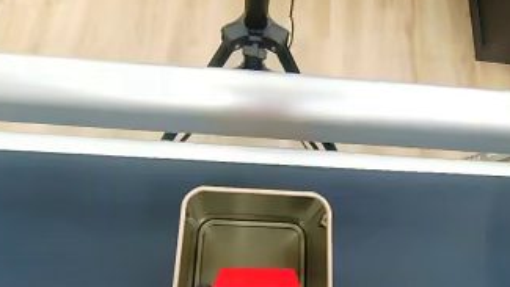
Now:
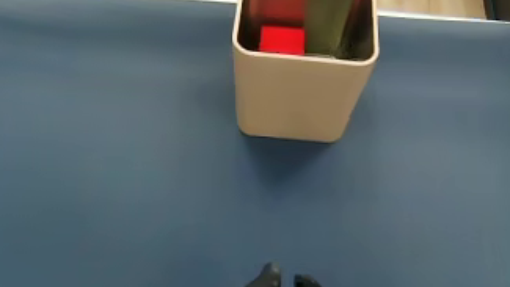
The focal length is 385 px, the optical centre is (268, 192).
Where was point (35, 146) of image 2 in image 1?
out of view
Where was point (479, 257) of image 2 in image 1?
out of view
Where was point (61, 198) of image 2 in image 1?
out of view
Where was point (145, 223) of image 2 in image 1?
out of view
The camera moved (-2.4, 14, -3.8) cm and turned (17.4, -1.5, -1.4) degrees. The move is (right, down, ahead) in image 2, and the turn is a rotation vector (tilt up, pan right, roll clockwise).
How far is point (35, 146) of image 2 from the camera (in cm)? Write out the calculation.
Match in image 1: out of view, so can't triangulate
Depth by eye: about 28.6 cm
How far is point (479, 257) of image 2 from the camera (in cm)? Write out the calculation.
Match in image 1: out of view, so can't triangulate
Depth by eye: about 25.9 cm
